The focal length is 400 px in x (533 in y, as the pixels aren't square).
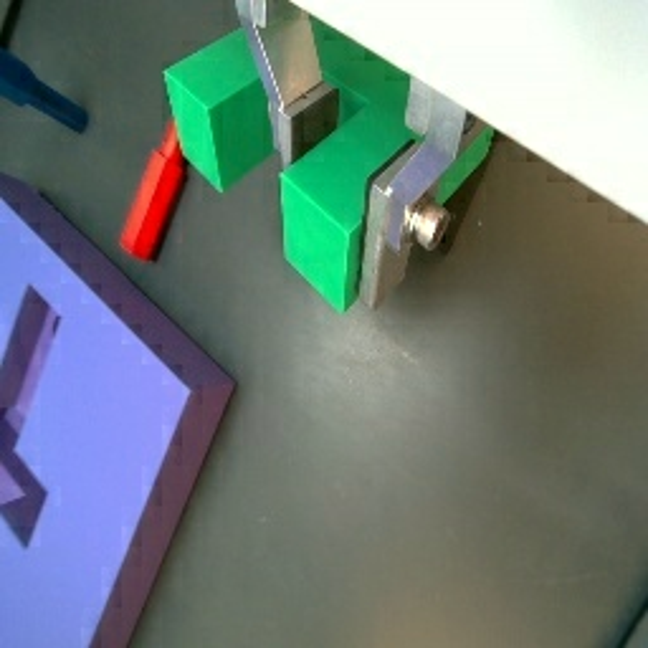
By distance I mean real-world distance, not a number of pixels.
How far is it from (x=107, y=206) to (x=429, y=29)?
297 mm

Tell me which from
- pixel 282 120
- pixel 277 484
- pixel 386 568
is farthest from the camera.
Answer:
pixel 277 484

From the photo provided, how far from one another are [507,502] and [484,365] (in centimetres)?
5.7

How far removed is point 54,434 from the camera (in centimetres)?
24.5

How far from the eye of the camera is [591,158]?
0.211 feet

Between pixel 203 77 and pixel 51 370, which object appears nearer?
pixel 203 77

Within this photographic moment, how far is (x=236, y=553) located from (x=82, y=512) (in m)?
0.10

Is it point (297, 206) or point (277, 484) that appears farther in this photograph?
point (277, 484)

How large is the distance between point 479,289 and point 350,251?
12.4 cm

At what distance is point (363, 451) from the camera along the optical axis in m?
0.24

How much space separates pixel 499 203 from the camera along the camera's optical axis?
0.22 meters

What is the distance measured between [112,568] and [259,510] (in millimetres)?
88

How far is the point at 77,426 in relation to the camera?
24.0 cm

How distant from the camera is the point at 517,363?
0.21 m

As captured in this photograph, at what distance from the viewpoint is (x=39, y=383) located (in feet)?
0.82

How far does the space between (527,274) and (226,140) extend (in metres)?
0.17

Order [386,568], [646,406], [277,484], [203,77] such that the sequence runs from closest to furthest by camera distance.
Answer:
1. [203,77]
2. [646,406]
3. [386,568]
4. [277,484]

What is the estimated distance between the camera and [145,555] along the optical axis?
25.0cm

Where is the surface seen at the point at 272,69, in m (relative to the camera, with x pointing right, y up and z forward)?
(-0.014, 0.062, 0.126)

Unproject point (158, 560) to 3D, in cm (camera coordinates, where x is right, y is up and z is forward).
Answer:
(-10.9, -12.1, 27.0)

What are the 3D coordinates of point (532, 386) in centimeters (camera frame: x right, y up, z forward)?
(11.7, -2.4, 21.3)

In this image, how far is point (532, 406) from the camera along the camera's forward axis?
212mm

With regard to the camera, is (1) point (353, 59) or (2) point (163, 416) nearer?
(1) point (353, 59)
